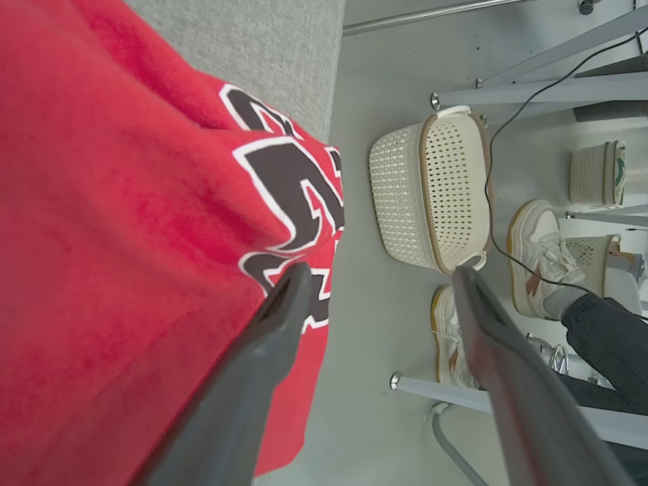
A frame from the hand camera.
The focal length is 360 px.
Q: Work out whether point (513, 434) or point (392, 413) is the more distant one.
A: Point (392, 413).
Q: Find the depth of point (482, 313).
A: Approximately 8.2 centimetres.
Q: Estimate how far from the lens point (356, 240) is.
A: Approximately 83.4 centimetres.
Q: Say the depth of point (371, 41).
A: Approximately 82.0 centimetres.
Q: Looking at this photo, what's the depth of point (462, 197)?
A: Approximately 77.0 centimetres.
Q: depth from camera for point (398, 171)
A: Approximately 76.4 centimetres.
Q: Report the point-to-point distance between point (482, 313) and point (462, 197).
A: Approximately 74.8 centimetres.
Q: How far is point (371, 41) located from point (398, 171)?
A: Approximately 32.5 centimetres.
